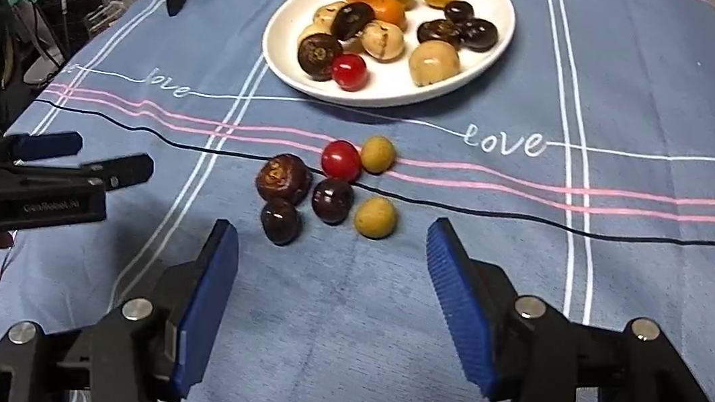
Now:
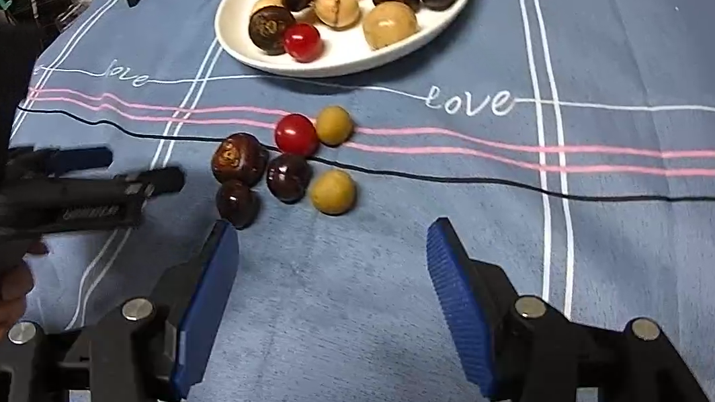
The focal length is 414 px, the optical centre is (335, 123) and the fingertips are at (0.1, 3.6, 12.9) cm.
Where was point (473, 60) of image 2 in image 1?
[509, 102]
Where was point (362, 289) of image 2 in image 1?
[398, 308]
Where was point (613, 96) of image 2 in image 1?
[636, 144]
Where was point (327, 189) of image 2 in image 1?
[371, 214]
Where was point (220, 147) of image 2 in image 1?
[266, 166]
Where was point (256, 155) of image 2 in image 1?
[302, 177]
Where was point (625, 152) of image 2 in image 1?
[644, 198]
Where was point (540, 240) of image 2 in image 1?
[563, 274]
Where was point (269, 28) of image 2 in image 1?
[317, 55]
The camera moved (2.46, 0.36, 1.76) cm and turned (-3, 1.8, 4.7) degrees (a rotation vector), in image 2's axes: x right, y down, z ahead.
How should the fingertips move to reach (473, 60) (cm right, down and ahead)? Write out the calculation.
In image 1: (509, 102)
Lens distortion: too large to triangulate
Depth by eye ~ 31.2 cm
Right of the camera ~ 10.9 cm
Down from the camera ~ -4.9 cm
From the fingertips = (right, down, depth) - fingertips = (10.9, -4.9, 31.2) - (0.1, 3.6, 12.9) = (10.8, -8.5, 18.3) cm
Would closing now pinch that exact spot? no
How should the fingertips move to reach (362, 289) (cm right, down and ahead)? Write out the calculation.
In image 1: (398, 308)
Lens distortion: too large to triangulate
Depth by eye ~ 22.2 cm
Right of the camera ~ 1.6 cm
Down from the camera ~ 9.4 cm
From the fingertips = (right, down, depth) - fingertips = (1.6, 9.4, 22.2) - (0.1, 3.6, 12.9) = (1.5, 5.8, 9.3) cm
Would closing now pinch that exact spot? no
